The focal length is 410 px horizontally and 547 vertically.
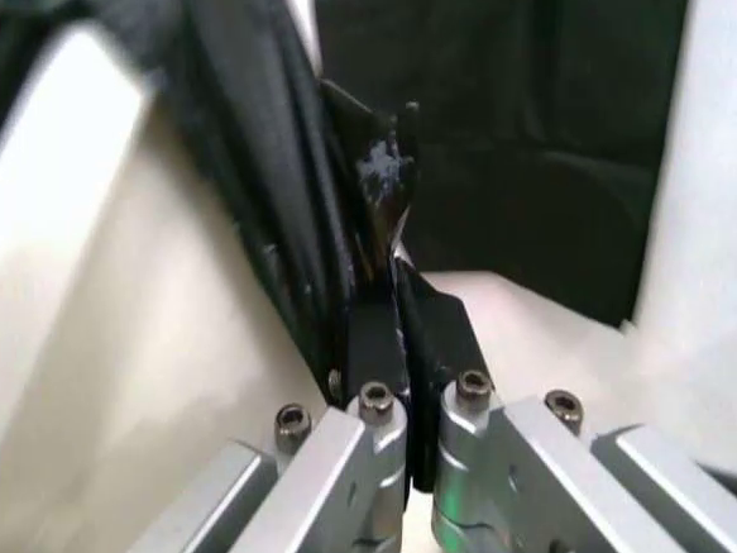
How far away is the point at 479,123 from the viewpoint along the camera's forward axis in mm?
385

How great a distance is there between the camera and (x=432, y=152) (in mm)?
415

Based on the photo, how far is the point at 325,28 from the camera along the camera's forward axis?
39.3 cm

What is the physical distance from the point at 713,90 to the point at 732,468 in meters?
0.31

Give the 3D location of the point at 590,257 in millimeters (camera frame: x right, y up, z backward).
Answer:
(203, 13, -383)

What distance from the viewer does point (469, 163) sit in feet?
1.33

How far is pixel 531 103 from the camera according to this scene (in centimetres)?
35.7

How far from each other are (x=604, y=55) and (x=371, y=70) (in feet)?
0.64

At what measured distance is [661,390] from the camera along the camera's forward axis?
17.61 inches

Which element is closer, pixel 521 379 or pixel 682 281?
pixel 682 281

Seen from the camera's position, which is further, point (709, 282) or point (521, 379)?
point (521, 379)

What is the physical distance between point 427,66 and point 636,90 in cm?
16.6

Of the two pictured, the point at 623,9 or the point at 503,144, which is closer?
the point at 623,9

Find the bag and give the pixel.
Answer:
(387, 191)

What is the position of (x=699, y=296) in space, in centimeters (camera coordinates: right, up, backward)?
(31.1, -1.4, -39.7)

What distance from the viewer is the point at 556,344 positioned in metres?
0.48

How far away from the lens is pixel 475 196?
0.42 m

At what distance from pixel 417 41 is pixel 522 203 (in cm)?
15.0
